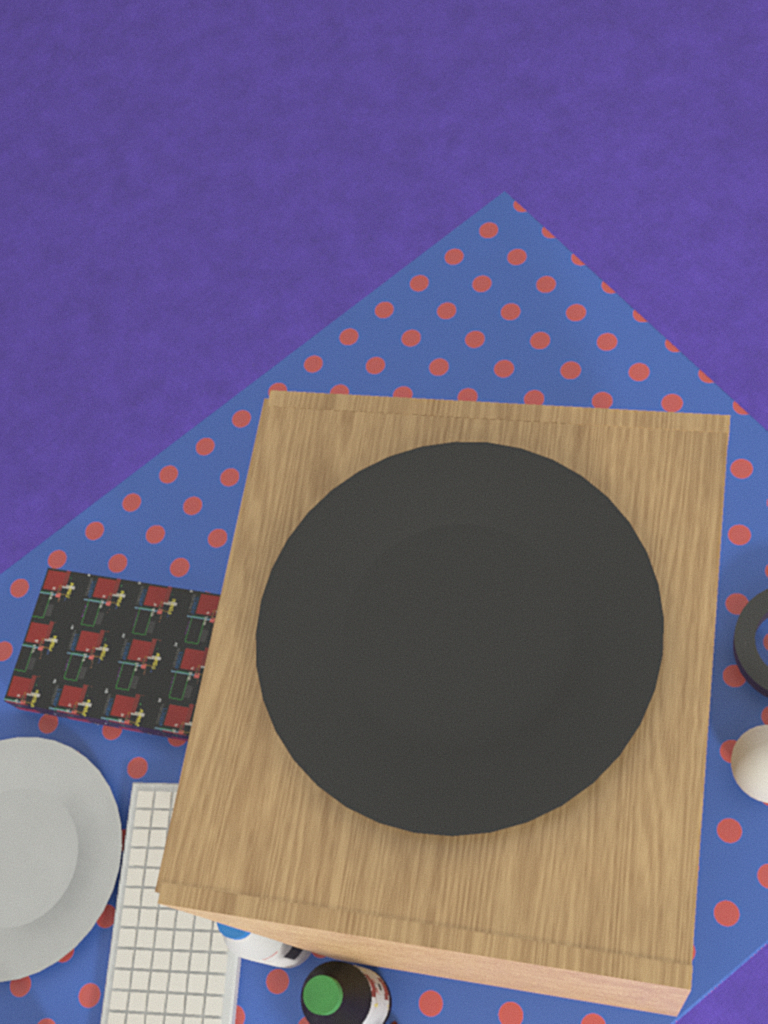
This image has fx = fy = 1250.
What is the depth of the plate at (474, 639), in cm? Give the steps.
Physical span ≈ 25.3 cm
Edge pixels: (256, 639), (663, 639)
Apparent span = 663 - 256 = 407 px
Distance from the camera = focal length × physical span / apparent span = 1250 × 25.3 / 407 = 77.7 cm
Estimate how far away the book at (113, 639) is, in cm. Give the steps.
Physical span ≈ 15.5 cm
Edge pixels: (97, 723), (125, 580)
Apparent span = √((125 - 97)² + (723 - 580)²) = 146 px
Distance from the camera = focal length × physical span / apparent span = 1250 × 15.5 / 146 = 132.7 cm
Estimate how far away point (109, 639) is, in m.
1.326
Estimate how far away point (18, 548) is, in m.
2.460
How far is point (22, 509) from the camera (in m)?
2.493
